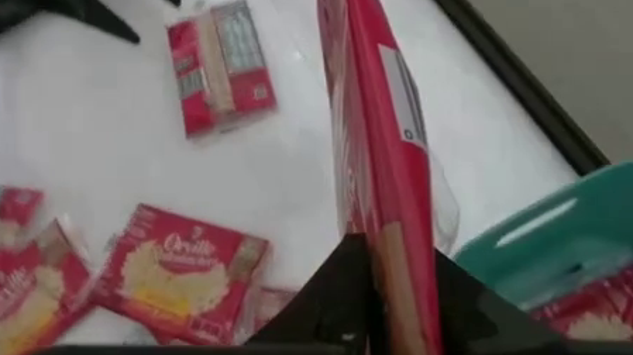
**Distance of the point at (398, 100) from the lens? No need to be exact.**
79 millimetres

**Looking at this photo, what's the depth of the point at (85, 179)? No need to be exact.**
512 millimetres

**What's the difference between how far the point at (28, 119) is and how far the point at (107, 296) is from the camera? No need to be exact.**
134 millimetres

